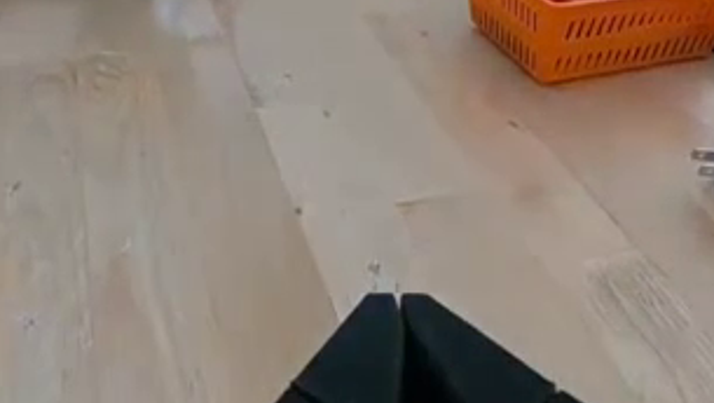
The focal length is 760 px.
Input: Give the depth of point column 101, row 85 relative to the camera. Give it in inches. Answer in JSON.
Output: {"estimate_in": 16.9}
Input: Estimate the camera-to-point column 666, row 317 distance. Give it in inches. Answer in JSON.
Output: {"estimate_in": 12.3}
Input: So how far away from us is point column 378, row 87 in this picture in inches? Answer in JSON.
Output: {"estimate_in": 17.4}
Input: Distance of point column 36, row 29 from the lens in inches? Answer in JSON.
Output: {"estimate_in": 18.9}
